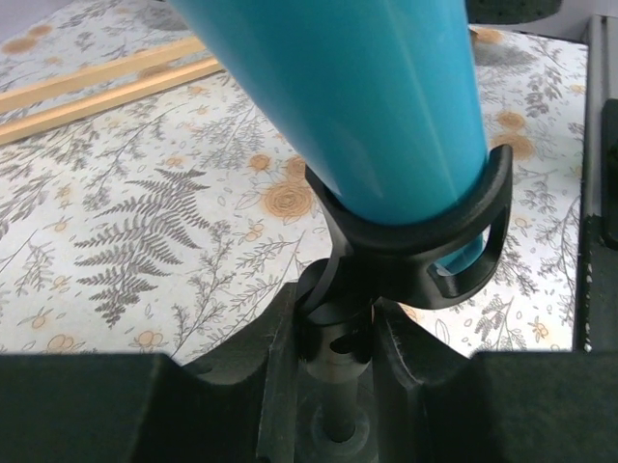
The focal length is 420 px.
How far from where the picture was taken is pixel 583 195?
1.126 feet

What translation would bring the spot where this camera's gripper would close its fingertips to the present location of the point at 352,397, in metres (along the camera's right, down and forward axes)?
(0.005, 0.040, 0.001)

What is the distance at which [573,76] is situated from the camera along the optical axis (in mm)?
448

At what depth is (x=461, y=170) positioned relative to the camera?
0.079 m

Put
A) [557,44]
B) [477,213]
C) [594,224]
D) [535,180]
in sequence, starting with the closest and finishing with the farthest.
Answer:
[477,213] < [594,224] < [535,180] < [557,44]

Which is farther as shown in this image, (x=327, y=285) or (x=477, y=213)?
(x=327, y=285)

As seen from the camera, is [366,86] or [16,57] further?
[16,57]

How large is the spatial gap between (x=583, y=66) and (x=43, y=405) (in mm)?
586

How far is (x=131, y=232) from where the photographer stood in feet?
1.147

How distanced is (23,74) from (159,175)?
0.270 m

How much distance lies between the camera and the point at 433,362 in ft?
0.247

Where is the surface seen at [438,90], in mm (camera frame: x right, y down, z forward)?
(21, -23, 65)

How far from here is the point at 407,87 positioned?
62 millimetres

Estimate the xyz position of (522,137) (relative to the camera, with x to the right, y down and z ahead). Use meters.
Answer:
(0.210, -0.093, 0.390)

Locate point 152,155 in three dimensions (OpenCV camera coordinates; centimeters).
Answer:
(-14.8, -7.2, 40.8)

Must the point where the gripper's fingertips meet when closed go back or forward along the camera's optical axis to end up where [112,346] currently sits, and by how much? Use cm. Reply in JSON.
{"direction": "forward", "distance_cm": 13.9}

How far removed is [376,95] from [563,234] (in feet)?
1.048

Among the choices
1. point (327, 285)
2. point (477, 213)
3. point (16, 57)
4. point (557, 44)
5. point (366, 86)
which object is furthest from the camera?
point (16, 57)

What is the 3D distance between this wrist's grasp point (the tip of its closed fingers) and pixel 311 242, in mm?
181

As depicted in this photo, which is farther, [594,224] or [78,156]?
[78,156]

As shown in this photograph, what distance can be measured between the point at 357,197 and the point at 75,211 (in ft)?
1.162

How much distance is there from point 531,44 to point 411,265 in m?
0.537

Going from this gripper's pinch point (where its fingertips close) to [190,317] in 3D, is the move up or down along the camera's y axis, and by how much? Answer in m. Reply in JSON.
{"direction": "down", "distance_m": 0.040}

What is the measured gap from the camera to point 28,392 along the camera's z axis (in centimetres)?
3.3

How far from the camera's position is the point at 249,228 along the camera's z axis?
343mm

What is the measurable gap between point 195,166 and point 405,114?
353 mm

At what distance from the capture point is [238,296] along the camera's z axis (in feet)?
0.998
